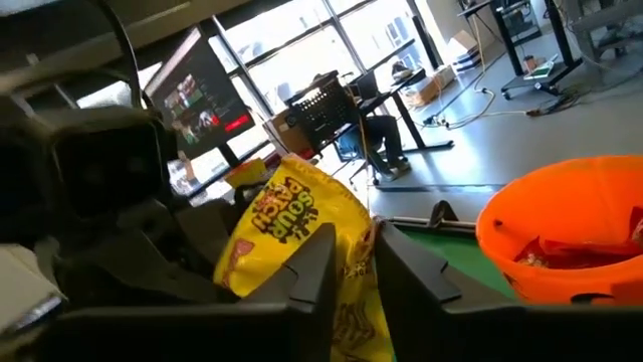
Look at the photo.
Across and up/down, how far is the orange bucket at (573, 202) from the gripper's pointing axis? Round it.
It's 11 inches right and 4 inches down.

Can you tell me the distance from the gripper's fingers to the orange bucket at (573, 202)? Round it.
Estimated at 15 inches.

